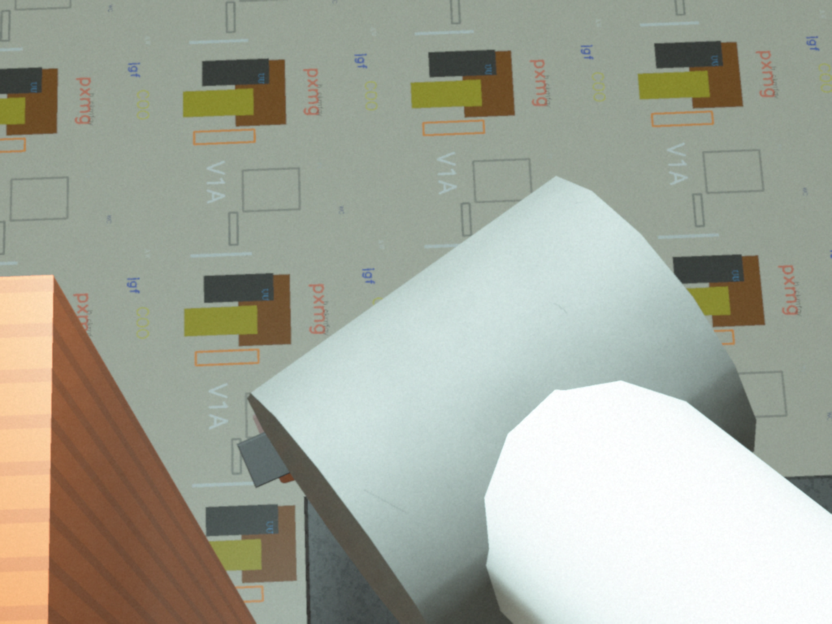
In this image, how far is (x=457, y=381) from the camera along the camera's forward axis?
45.7 centimetres

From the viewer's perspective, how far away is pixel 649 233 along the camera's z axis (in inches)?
73.44

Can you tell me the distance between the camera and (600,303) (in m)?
0.463

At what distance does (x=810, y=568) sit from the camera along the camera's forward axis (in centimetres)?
40.8

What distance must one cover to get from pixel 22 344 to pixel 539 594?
0.710 ft

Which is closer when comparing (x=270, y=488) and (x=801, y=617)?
(x=801, y=617)

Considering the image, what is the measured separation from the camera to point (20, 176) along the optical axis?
188.5cm

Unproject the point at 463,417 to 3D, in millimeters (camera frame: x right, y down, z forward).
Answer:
(11, 25, 454)

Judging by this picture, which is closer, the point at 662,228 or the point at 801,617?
the point at 801,617

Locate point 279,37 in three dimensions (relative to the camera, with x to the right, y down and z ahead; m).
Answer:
(-0.138, -0.278, 1.929)

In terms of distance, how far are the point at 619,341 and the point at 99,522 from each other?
268 mm

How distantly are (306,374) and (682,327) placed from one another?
9.4cm

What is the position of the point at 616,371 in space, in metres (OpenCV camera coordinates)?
(0.048, 0.014, 0.460)

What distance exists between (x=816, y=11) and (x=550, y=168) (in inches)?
12.73

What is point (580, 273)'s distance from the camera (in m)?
0.466

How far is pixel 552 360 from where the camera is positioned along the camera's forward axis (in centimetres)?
45.9

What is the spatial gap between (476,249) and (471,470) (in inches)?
2.49

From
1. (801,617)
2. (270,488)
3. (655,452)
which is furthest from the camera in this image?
(270,488)

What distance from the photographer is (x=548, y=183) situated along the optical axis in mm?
497

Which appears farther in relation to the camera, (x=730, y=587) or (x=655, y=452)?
(x=655, y=452)

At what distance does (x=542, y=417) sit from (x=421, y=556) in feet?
0.144

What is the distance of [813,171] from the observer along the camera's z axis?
6.182 feet

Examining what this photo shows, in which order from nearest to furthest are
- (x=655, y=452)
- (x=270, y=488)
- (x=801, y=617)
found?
(x=801, y=617), (x=655, y=452), (x=270, y=488)
